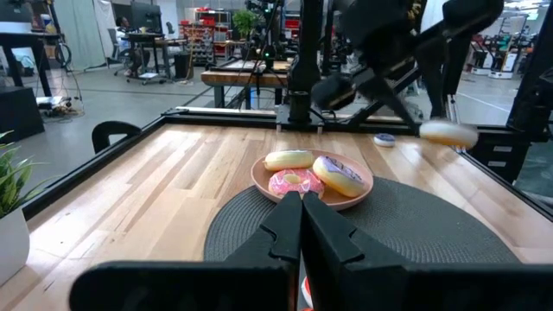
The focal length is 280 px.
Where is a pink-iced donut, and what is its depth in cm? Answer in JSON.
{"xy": [298, 180], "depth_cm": 40.7}
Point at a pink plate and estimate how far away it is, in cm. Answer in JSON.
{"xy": [339, 202], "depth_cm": 39.9}
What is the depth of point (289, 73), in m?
0.691
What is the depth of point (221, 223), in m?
0.365
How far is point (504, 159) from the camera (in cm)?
72.0
